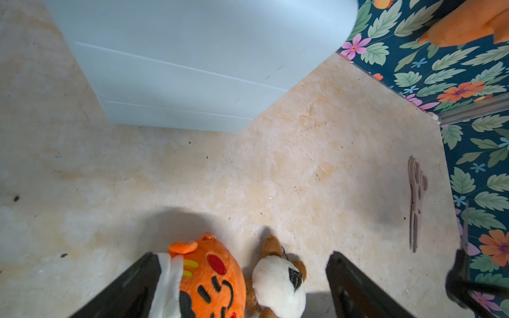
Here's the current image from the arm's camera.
What advance is still needed to bring the fingertips level with the dog plush near x=274, y=288 in centimeters?
4.5 cm
To get the dog plush near x=274, y=288 straight ahead of the gripper, up or down in its camera view?
down
Left/right offset of the dog plush near x=274, y=288 with respect to the end effector in centimeters?
right: 2.9 cm
